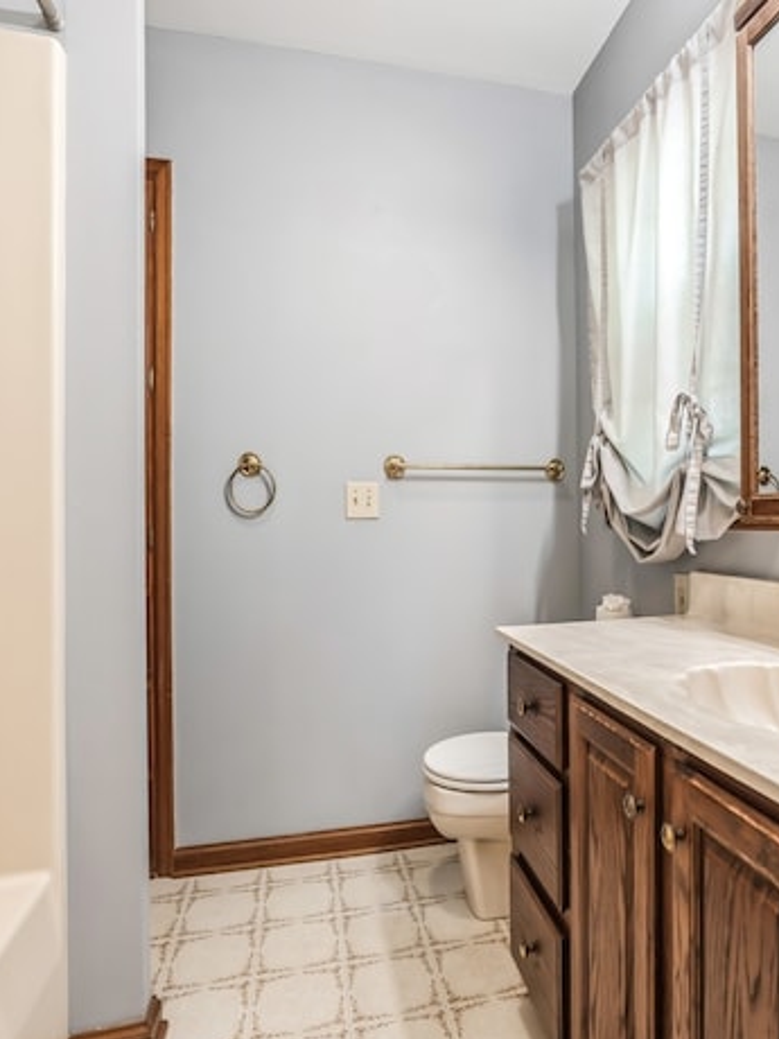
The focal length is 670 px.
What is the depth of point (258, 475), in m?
2.121
